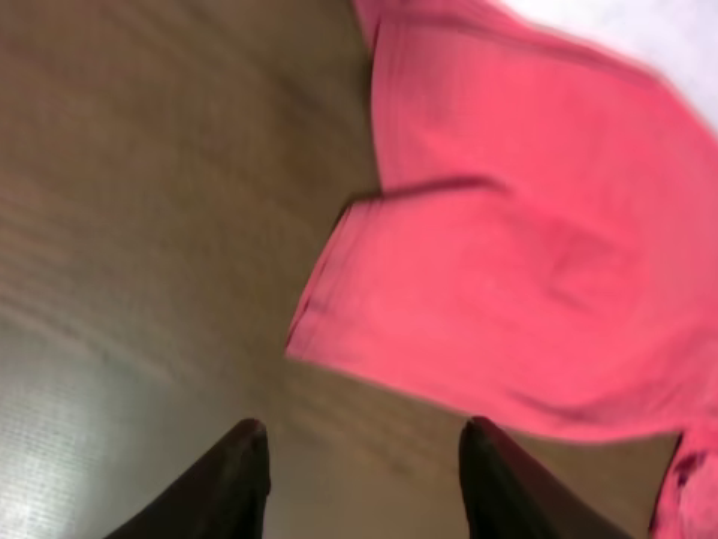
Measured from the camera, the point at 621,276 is 443 millimetres away.
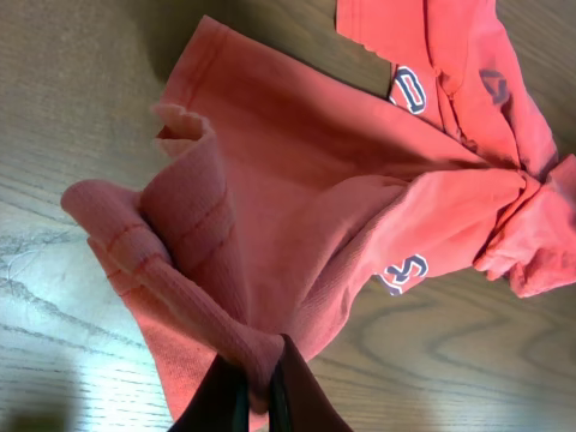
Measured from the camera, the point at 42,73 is 234 millimetres away.
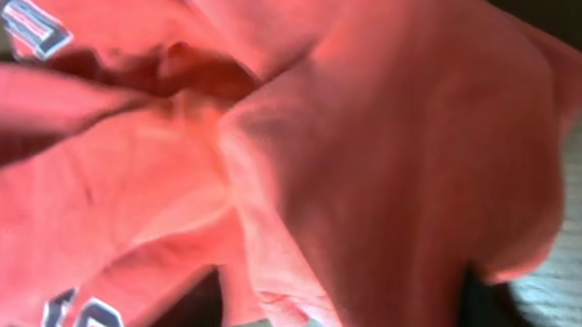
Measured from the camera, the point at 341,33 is 121 millimetres away.
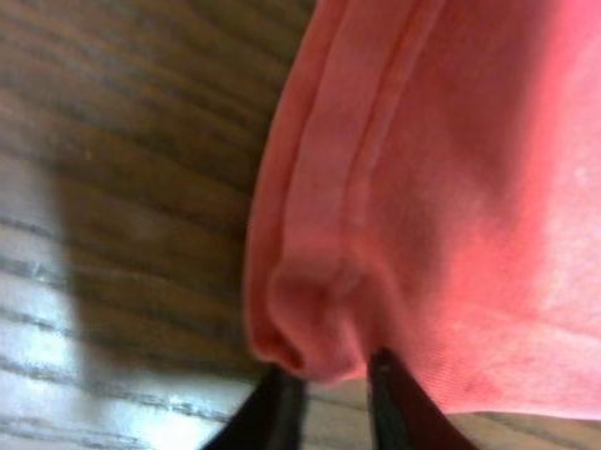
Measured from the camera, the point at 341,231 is 89 millimetres away.
